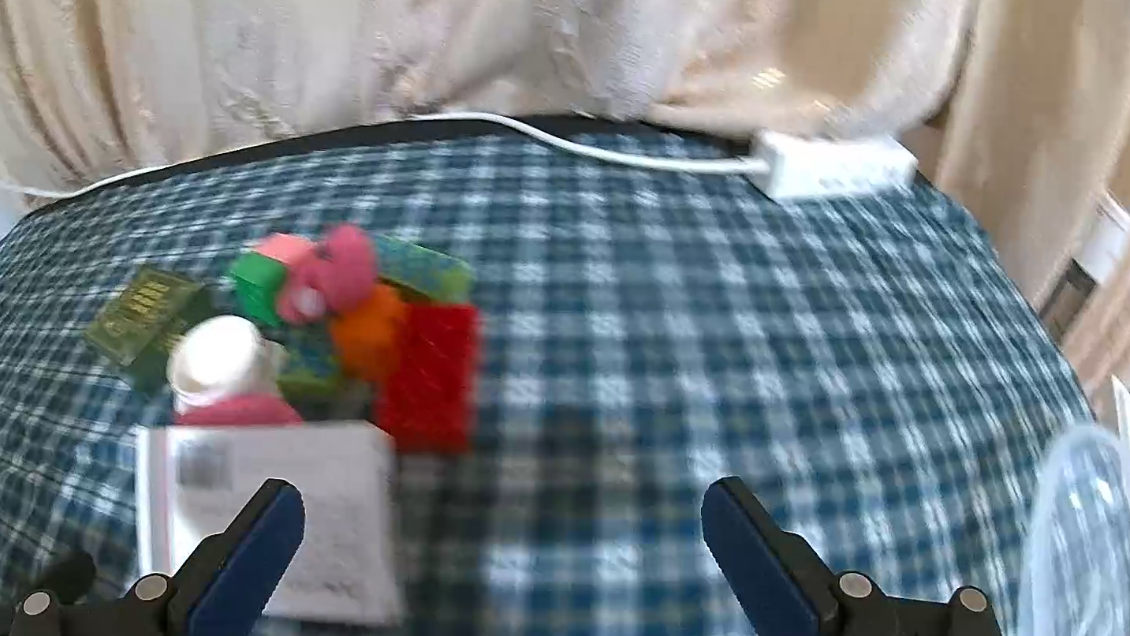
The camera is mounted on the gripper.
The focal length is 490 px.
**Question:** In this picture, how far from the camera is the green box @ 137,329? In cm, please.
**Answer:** 20.5 centimeters

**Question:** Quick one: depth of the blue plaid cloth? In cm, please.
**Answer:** 22.9 centimeters

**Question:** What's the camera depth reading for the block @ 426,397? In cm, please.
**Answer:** 18.4 centimeters

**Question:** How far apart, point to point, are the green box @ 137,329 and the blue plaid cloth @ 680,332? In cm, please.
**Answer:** 28.2 centimeters

